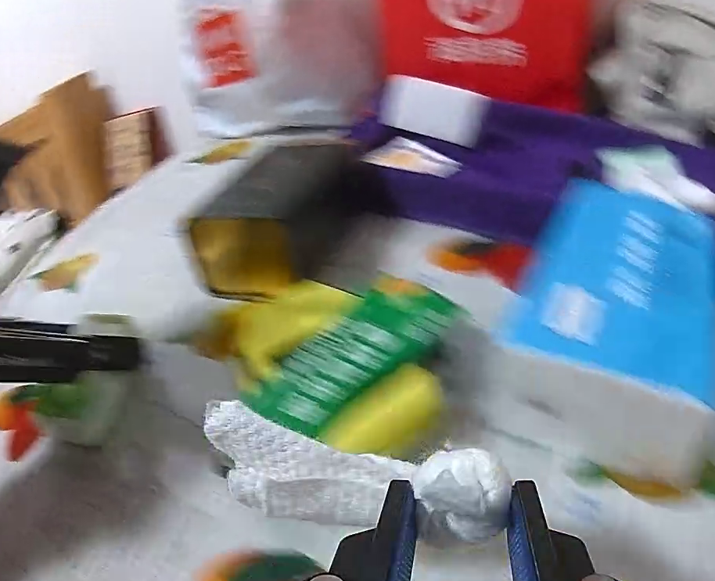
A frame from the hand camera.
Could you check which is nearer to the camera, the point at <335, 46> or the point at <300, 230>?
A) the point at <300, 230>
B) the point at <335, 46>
A)
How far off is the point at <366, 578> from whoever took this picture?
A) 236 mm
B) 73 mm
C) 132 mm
B)
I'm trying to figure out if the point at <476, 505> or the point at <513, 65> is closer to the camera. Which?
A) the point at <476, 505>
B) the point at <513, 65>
A)
